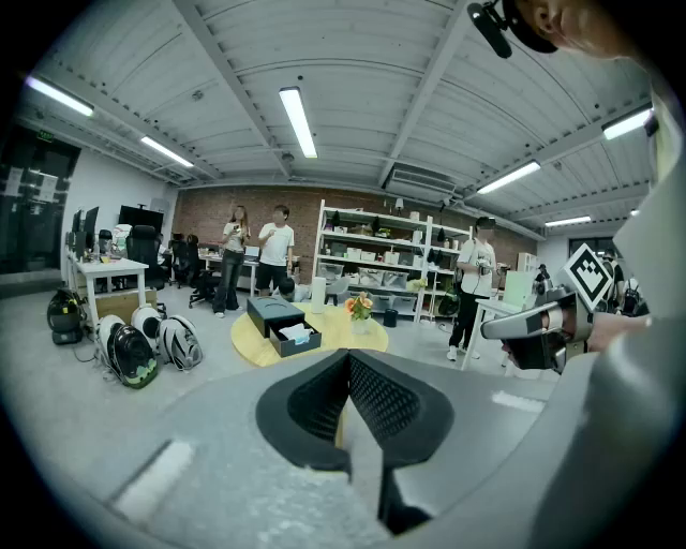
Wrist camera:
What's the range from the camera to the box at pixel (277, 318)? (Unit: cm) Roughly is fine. About 49 centimeters.
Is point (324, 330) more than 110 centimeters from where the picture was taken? No.
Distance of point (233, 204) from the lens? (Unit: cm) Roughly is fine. About 330 centimeters.
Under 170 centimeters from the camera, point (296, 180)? No.
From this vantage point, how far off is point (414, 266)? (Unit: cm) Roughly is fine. About 289 centimeters.
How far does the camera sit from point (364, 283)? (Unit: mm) About 2722 millimeters.
